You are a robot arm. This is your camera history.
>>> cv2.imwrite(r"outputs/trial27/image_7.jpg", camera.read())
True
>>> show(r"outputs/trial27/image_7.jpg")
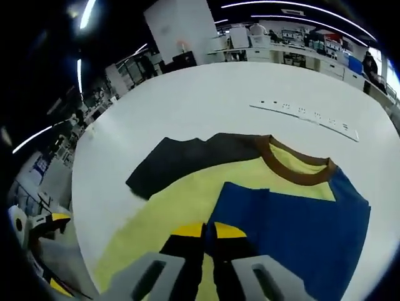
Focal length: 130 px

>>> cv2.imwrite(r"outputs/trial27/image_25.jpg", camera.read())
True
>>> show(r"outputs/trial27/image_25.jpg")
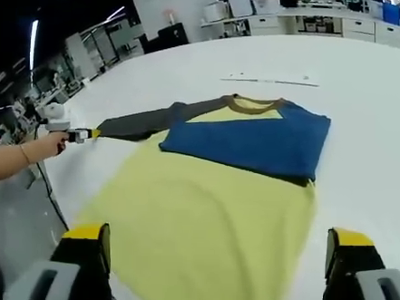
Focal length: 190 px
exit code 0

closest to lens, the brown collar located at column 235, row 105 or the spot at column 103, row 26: the brown collar located at column 235, row 105
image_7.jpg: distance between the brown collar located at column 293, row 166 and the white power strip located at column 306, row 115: 169 millimeters
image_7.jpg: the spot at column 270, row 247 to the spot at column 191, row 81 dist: 709 millimeters
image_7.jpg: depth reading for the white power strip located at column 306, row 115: 228 millimeters
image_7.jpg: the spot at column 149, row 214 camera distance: 178 millimeters
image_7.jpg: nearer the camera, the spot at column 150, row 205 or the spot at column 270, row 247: the spot at column 270, row 247
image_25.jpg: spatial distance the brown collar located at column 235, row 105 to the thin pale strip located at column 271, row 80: 149 millimeters
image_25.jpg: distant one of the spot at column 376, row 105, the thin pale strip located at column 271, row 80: the thin pale strip located at column 271, row 80
